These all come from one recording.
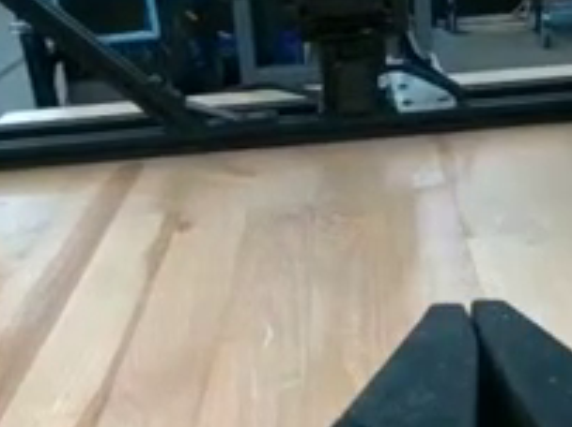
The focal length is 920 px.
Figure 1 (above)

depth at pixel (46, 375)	46 centimeters
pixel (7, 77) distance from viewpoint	397 centimeters
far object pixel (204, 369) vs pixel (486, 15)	pixel (486, 15)
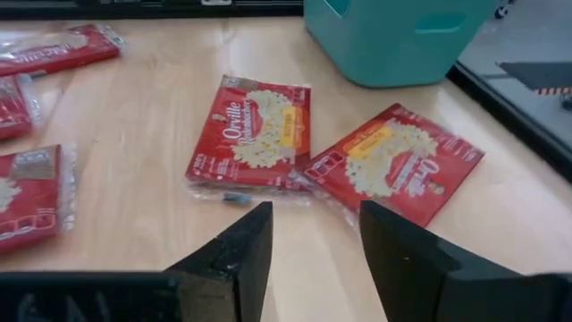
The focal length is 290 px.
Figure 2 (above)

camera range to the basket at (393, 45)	32 centimeters
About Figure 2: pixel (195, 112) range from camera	31 centimeters
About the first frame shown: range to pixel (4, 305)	54 centimeters
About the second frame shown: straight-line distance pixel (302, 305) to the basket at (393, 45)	28 centimeters
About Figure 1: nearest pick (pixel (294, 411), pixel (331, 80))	pixel (294, 411)
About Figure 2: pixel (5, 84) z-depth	30 centimeters
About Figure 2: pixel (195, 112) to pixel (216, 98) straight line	3 centimeters
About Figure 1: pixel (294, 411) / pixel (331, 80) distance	40 centimeters
